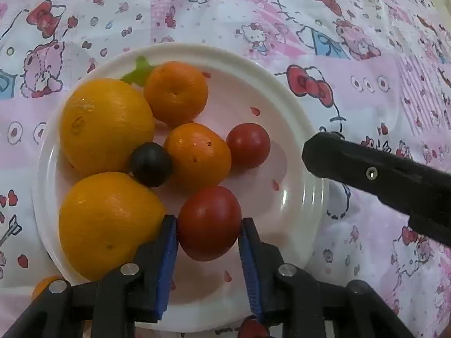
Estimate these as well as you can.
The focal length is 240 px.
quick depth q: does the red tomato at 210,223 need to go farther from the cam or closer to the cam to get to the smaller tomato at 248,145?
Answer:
farther
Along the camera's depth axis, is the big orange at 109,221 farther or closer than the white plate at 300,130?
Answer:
closer
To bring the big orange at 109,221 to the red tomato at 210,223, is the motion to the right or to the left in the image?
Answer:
right
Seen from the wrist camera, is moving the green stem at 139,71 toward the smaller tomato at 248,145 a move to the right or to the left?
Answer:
right
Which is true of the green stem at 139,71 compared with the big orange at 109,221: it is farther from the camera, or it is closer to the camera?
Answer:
farther
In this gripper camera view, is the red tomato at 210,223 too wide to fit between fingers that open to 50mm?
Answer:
no
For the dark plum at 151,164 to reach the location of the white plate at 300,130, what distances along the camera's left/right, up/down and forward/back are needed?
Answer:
right by 96mm / up by 24mm / forward by 42mm
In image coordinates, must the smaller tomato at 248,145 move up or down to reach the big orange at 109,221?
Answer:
down
